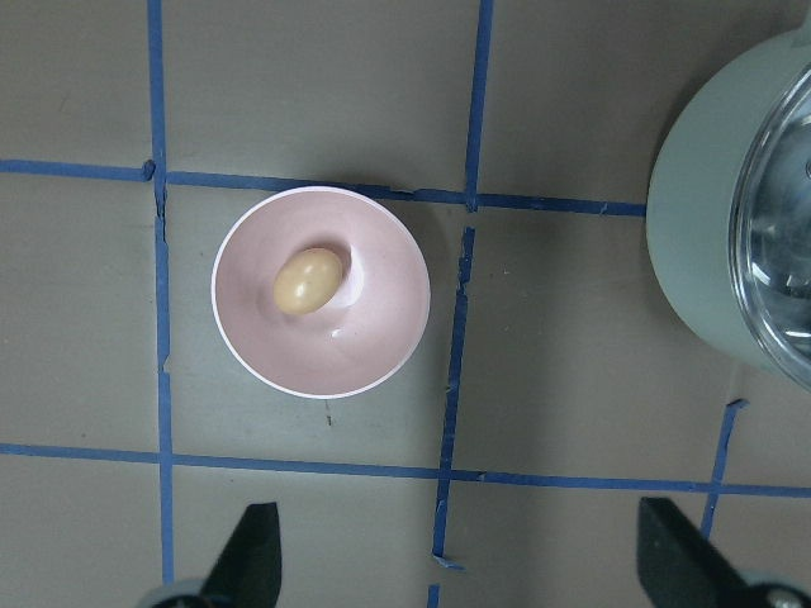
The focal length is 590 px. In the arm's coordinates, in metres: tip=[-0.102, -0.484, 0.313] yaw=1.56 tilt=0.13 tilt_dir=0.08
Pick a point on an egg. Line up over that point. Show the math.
Egg: pixel (308, 281)
Where the gripper would land: (422, 304)
Gap right in the picture: about -0.083 m
Gap up in the picture: about 0.012 m
Picture right, in the arm's axes = (cos(yaw), sin(yaw)) = (cos(1.56), sin(1.56)) = (0.011, 1.000)
Picture up, in the arm's axes = (-sin(yaw), cos(yaw)) = (-1.000, 0.011)
Move = gap right * picture right + gap up * picture up = -0.083 * (0.011, 1.000) + 0.012 * (-1.000, 0.011) = (-0.013, -0.083) m
Target = tip + move = (-0.102, -0.484) + (-0.013, -0.083) = (-0.115, -0.567) m
Distance to move = sqrt((-0.013)^2 + (-0.083)^2) = 0.084 m
Lined up to begin with (within 0.02 m)? 0.084 >= 0.02, so no
